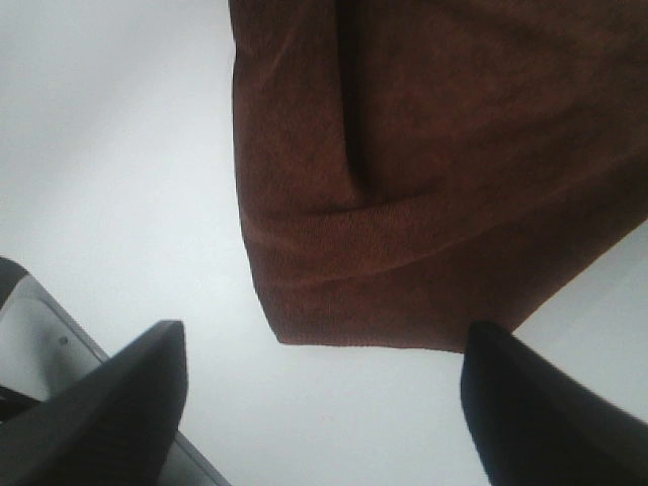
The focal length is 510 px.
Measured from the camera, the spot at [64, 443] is 6.9 centimetres away.
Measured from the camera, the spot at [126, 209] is 24.7 centimetres away.
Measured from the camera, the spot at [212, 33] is 22.7 centimetres away.
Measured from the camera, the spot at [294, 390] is 22.7 centimetres away.
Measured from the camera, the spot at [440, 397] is 20.8 centimetres away.
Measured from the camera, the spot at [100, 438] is 7.7 centimetres away.
